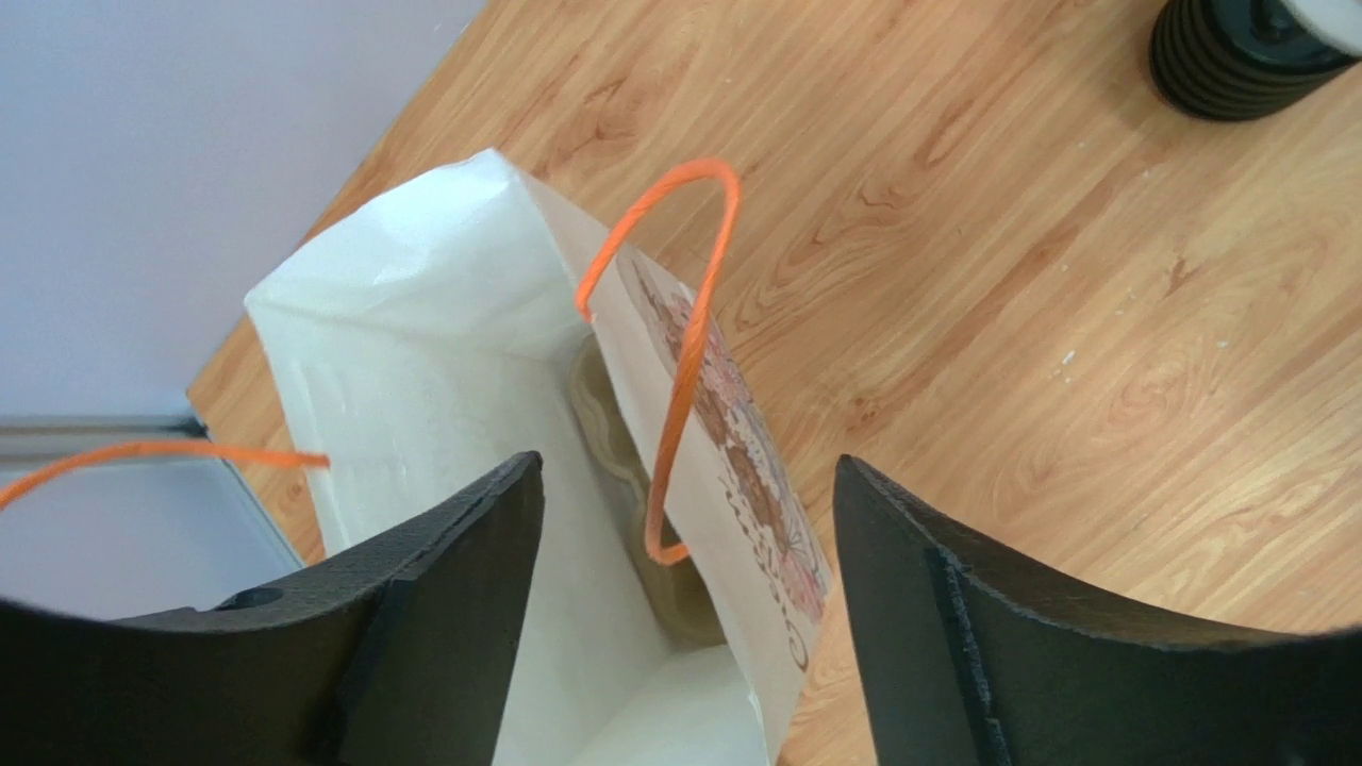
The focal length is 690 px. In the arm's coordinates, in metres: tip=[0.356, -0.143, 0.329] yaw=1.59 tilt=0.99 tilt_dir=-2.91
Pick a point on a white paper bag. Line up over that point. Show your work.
White paper bag: at (422, 328)
Where the gripper would land: (841, 458)
Error right in the picture ≈ -0.167 m
Error up in the picture ≈ 0.059 m
Picture right, in the arm's axes = (cos(yaw), sin(yaw)) = (cos(1.59), sin(1.59)) = (-0.019, 1.000)
Picture up, in the arm's axes = (-sin(yaw), cos(yaw)) = (-1.000, -0.019)
Move = error right × picture right + error up × picture up = -0.167 × (-0.019, 1.000) + 0.059 × (-1.000, -0.019) = (-0.056, -0.168) m
Goal = tip + move = (0.356, -0.143) + (-0.056, -0.168) = (0.300, -0.311) m
Distance to move = √((-0.056)² + (-0.168)²) = 0.177 m
Lined up before moving (within 0.02 m)? 0.177 ≥ 0.02, so no
